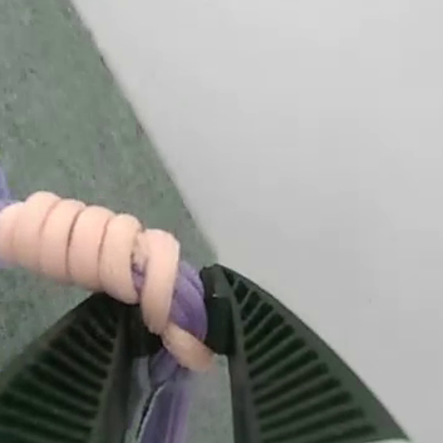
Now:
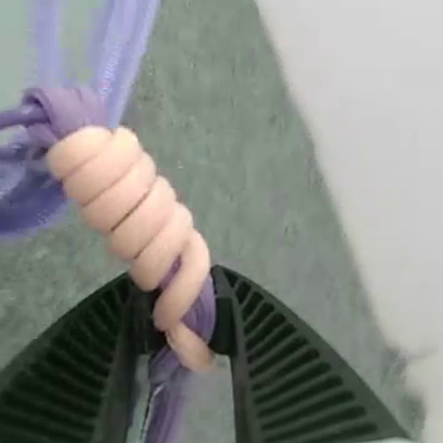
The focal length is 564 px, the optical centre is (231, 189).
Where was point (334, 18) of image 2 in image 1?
[268, 217]
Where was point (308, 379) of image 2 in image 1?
on the gripper
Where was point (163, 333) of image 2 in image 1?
on the gripper
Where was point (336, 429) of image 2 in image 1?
on the gripper
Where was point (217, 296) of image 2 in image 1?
on the gripper
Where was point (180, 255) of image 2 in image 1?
moved
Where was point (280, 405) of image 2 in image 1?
on the gripper
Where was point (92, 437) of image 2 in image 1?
on the gripper
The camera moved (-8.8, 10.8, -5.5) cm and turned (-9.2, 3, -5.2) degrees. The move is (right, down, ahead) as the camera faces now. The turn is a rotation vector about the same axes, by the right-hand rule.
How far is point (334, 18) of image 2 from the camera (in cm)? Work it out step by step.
In image 1: (268, 217)
Lens distortion: small
Corrected for the turn = (268, 217) rotated by (9.2, -3, 5.2) degrees = (240, 128)
Parallax in y = 128 - 18 = 110 px
Pixels from centre = 128 - 189 = -61 px
Depth = (focal length * move down - pixels from centre * move ahead) / parallax = (564 * 10.8 - (-61) * (-5.5)) / 110 = (6091.2 - 335.5) / 110 = 5755.7 / 110 = 52.3 cm
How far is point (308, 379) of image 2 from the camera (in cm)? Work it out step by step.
In image 1: it moves with the camera, so can't triangulate
Depth ≈ 9.1 cm
